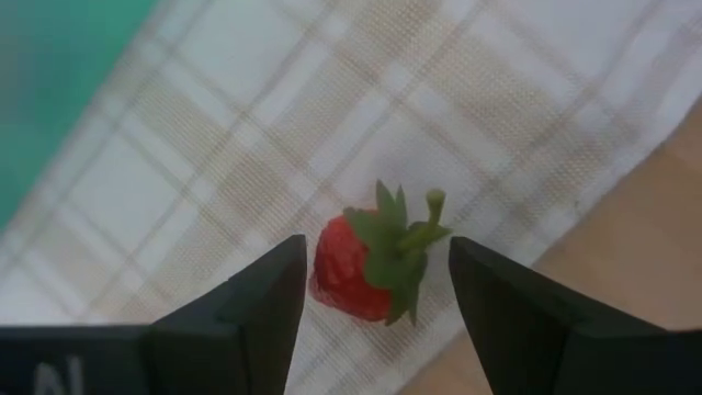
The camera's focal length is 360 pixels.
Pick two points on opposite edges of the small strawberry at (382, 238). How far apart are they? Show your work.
True size ≈ 4.3 cm
Endpoints: (353, 315), (402, 190)
Size in pixels = √((402 - 353)² + (315 - 190)²) = 134 px
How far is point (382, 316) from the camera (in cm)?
10.7
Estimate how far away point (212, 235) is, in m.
0.13
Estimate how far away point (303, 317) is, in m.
0.12
